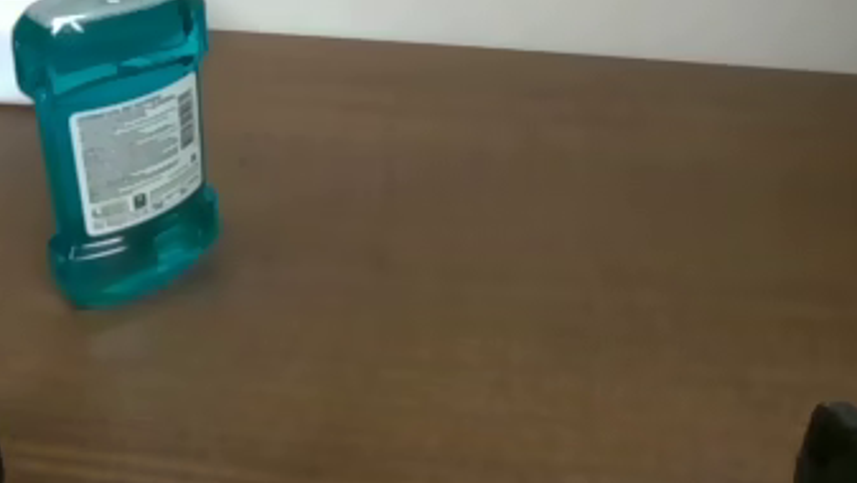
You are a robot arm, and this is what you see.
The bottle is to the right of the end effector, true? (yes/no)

No

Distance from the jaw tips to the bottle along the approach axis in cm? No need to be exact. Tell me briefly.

Approximately 22 cm.

